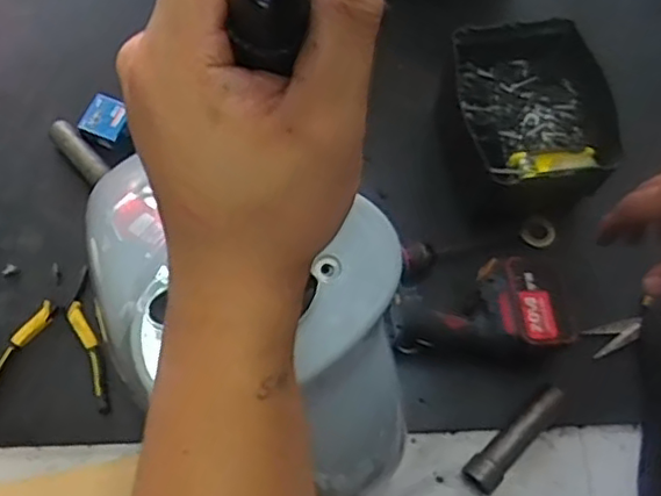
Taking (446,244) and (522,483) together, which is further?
(446,244)

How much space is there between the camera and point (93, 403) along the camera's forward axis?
0.852 metres

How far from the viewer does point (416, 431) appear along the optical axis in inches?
34.62

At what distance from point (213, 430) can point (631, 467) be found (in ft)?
2.504

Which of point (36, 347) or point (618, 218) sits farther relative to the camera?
point (36, 347)

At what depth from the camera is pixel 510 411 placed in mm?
909

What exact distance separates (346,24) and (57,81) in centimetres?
88.6

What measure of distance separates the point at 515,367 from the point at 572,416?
0.301 ft

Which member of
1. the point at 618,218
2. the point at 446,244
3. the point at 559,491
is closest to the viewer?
the point at 618,218

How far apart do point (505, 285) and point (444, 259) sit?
117 millimetres

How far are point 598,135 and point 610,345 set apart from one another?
0.893 feet

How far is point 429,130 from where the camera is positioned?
104.2 cm

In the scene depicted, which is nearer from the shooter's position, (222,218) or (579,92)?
(222,218)

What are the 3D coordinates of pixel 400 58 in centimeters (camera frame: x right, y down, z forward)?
(10.2, -27.9, 105.0)

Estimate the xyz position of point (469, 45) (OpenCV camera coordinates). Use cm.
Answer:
(18.5, -26.9, 95.2)

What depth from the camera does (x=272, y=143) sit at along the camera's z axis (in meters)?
0.214

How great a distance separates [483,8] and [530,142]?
395 mm

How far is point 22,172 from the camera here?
0.967 meters

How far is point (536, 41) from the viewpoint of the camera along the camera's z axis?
95.7 cm

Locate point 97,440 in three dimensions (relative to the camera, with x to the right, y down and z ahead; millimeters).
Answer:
(-279, 230, 843)

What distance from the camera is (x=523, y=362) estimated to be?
35.80 inches

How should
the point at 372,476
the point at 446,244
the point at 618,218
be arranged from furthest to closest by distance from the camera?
the point at 446,244
the point at 372,476
the point at 618,218

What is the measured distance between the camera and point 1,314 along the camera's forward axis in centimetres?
89.6
